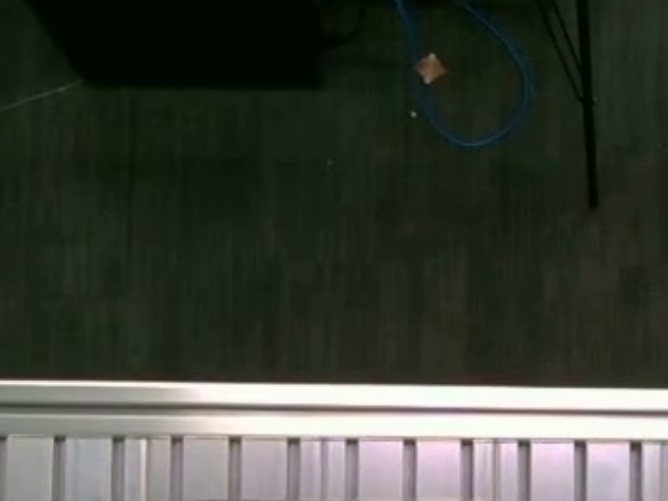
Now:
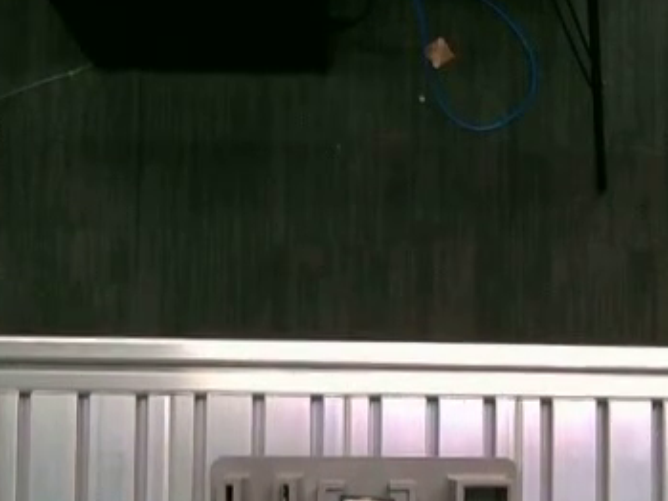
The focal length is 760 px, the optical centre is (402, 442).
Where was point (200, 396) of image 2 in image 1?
[176, 440]
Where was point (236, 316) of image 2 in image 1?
[227, 333]
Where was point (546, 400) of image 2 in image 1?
[523, 443]
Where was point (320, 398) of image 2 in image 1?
[297, 441]
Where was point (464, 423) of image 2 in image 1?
[441, 466]
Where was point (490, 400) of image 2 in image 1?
[468, 443]
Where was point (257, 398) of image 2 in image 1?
[233, 441]
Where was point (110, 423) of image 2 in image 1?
[86, 467]
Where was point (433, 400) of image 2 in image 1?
[410, 443]
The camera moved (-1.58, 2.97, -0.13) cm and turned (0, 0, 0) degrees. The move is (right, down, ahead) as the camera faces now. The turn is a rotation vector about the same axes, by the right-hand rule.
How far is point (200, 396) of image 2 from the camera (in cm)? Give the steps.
Match in image 1: (176, 440)
Lens distortion: small
Corrected for the turn = (176, 440) rotated by (0, 0, 0) degrees = (176, 440)
Shift in y = 440 - 396 = 44 px
Pixels from centre = 440 - 442 = -2 px
Depth = (focal length · move down - pixels from centre · move ahead) / shift = (760 · 2.97 - (-2) · (-0.13)) / 44 = (2257.2 - 0.26) / 44 = 2256.94 / 44 = 51.3 cm
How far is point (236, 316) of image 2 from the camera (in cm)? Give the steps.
Match in image 1: (227, 333)
Lens distortion: small
Corrected for the turn = (227, 333) rotated by (0, 0, 0) degrees = (227, 333)
Shift in y = 333 - 316 = 17 px
Pixels from centre = 333 - 442 = -109 px
Depth = (focal length · move down - pixels from centre · move ahead) / shift = (760 · 2.97 - (-109) · (-0.13)) / 17 = (2257.2 - 14.17) / 17 = 2243.03 / 17 = 131.9 cm
